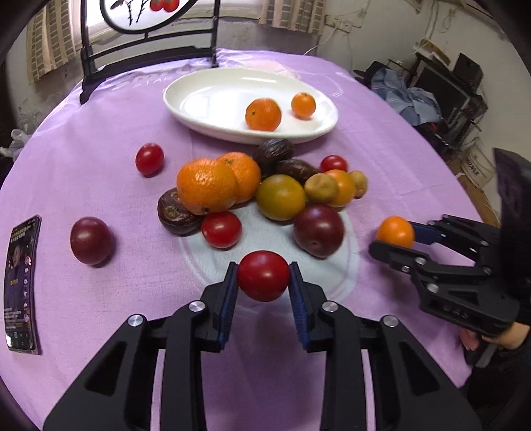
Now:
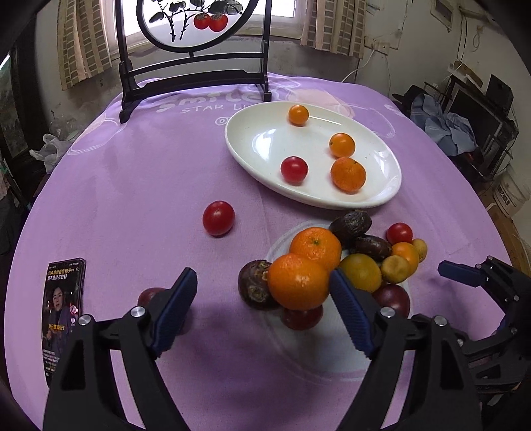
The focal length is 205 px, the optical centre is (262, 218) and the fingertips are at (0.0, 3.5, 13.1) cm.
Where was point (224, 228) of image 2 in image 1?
[154, 167]
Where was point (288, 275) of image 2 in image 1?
[189, 175]
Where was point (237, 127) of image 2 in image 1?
[176, 89]
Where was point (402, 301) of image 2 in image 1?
[332, 221]
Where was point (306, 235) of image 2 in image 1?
[221, 159]
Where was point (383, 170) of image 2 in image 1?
[317, 113]
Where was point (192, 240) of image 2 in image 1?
[127, 182]
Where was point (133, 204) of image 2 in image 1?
[84, 162]
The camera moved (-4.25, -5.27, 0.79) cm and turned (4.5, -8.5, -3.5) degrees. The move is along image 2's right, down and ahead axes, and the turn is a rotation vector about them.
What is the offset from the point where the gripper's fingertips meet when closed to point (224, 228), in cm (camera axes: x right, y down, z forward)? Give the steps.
Match in image 1: (154, 167)
Lens distortion: too large to triangulate
Depth ≈ 18.6 cm
Right of the camera = (x − centre x) × depth / focal length = (224 − 262) × 18.6 / 205 = -3.4 cm
Down from the camera = (y − centre y) × depth / focal length = (228 − 218) × 18.6 / 205 = 0.9 cm
Offset = (right, down, depth) − fingertips = (-3.4, 0.9, 18.6) − (0.0, 3.5, 13.1) = (-3.4, -2.6, 5.5) cm
Is that point where the fingertips would close? no
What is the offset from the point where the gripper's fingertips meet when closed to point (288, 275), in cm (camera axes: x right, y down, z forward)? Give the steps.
Match in image 1: (189, 175)
Lens distortion: small
Corrected for the turn = (189, 175) rotated by (-4.5, 8.5, 3.5) degrees = (225, 190)
Shift in y = 190 − 275 = -85 px
Pixels from centre = 190 − 218 = -28 px
Depth = (focal length × move down − pixels from centre × move ahead) / shift = (205 × (-5.27) − (-28) × 0.79) / (-85) = (-1080.35 − (-22.12)) / (-85) = -1058.23 / (-85) = 12.4 cm
Right of the camera ≈ 1.7 cm
Down from the camera ≈ 3.6 cm
Offset = (right, down, depth) − fingertips = (1.7, 3.6, 12.4) − (0.0, 3.5, 13.1) = (1.7, 0.1, -0.7) cm
Is that point where the fingertips would close? yes
